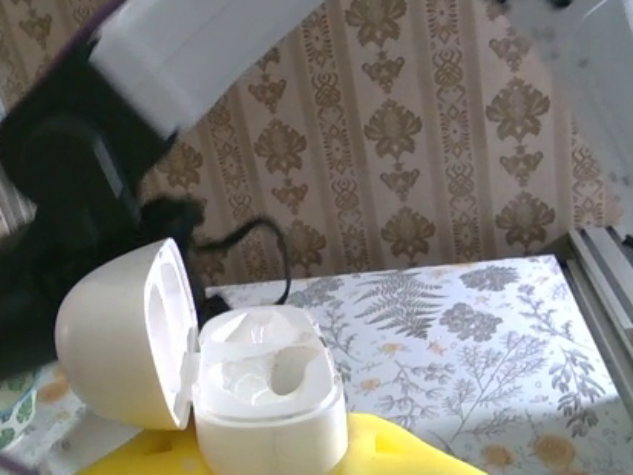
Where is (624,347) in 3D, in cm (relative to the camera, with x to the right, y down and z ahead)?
(26.4, 9.4, 53.1)

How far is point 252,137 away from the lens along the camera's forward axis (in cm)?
75.2

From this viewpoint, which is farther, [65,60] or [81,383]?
[65,60]

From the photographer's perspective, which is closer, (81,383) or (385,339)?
(81,383)

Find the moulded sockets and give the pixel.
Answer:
[264, 371]

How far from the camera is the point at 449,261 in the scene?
0.78m

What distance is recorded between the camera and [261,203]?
0.79 m

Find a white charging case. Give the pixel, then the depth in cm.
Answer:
[270,443], 7.0 cm

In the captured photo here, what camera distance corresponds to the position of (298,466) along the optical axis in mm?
71

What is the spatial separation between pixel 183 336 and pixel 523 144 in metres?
0.68

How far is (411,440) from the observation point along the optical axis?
3.15 inches

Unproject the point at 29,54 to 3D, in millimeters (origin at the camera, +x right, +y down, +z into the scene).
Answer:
(-376, -240, 753)

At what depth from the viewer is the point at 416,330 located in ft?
1.98

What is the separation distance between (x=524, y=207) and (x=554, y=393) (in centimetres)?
30.1

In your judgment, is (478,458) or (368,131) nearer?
(478,458)

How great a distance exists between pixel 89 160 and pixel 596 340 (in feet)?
1.58

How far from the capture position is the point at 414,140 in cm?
72.2

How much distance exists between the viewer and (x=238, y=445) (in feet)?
0.23
